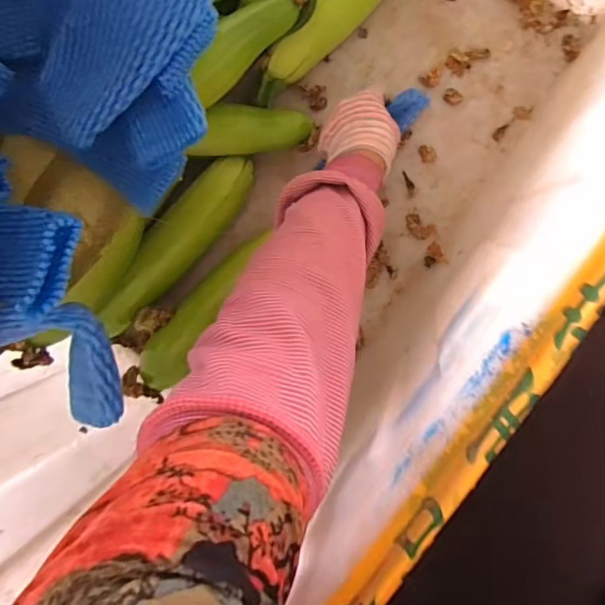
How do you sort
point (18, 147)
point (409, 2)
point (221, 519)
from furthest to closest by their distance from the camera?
1. point (409, 2)
2. point (18, 147)
3. point (221, 519)

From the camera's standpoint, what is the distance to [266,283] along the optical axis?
0.289m

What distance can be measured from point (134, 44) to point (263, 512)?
0.807 feet

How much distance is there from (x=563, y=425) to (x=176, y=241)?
410mm

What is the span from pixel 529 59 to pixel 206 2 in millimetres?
390

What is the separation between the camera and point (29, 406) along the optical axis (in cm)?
49.5

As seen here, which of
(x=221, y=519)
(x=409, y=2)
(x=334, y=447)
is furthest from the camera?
(x=409, y=2)

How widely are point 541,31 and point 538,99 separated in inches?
2.99

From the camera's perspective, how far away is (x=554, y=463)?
1.119 ft

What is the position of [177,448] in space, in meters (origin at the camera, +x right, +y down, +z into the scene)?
(-0.044, 0.052, 0.216)

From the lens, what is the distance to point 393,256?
55.1 centimetres

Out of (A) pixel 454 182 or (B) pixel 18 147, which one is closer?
(B) pixel 18 147

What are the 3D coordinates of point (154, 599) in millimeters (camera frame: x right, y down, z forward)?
(-37, 78, 165)

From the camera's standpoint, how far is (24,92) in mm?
333

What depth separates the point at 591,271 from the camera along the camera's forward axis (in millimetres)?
184

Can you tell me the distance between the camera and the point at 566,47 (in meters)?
0.463

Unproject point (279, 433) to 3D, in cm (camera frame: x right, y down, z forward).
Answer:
(-0.6, 5.1, 22.6)

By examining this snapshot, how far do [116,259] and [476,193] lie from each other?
38.1 centimetres

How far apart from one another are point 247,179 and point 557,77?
14.40 inches

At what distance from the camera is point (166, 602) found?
6.52 inches

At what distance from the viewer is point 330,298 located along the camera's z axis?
0.292 meters

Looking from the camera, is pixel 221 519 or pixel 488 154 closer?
pixel 221 519

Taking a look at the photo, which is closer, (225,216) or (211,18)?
(211,18)
